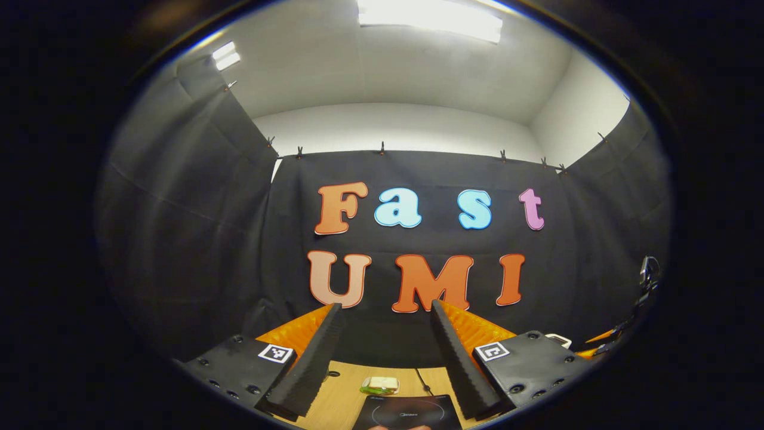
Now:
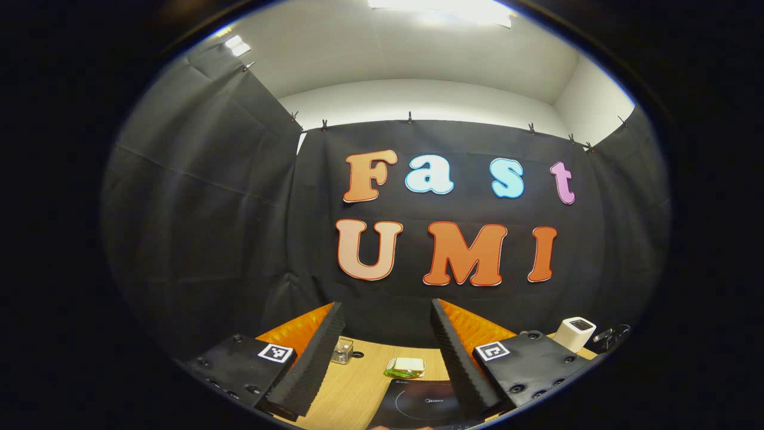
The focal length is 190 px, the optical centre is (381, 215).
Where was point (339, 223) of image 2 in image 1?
[310, 254]
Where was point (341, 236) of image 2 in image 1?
[313, 267]
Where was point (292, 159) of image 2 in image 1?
[266, 187]
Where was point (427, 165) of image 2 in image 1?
[396, 198]
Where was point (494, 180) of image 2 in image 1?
[461, 212]
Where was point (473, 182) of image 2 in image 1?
[441, 215]
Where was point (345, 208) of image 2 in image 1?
[316, 239]
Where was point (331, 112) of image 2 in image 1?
[307, 137]
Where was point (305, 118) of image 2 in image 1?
[281, 143]
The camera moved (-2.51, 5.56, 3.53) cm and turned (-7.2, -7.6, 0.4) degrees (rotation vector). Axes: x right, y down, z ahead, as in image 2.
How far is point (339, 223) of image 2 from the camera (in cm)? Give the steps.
Same point in image 1: (310, 254)
Lens distortion: too large to triangulate
Depth by eye ≈ 86.1 cm
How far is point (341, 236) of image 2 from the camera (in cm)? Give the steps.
Same point in image 1: (313, 267)
Lens distortion: too large to triangulate
Depth by eye ≈ 84.9 cm
